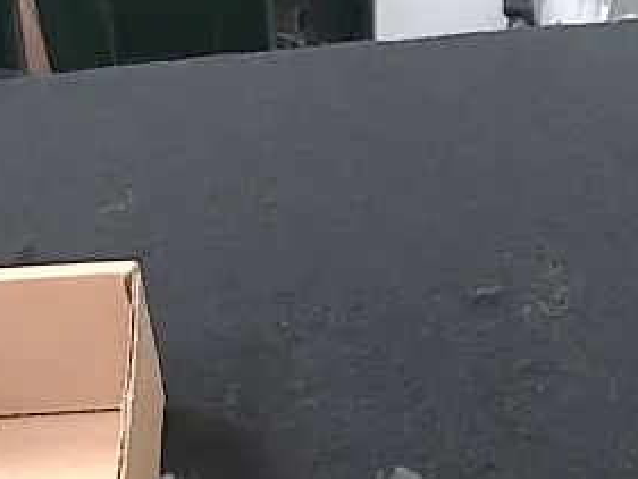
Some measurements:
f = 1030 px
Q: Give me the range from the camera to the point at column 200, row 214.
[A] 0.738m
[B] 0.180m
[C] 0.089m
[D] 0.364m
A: [D] 0.364m
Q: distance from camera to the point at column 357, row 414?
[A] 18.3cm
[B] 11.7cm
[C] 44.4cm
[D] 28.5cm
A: [D] 28.5cm
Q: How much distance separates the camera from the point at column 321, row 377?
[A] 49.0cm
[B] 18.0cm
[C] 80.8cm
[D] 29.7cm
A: [D] 29.7cm
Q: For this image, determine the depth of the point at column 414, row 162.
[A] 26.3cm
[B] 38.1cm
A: [B] 38.1cm
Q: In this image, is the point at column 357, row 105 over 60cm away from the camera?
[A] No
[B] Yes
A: [A] No
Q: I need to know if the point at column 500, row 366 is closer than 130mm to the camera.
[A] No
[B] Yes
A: [A] No
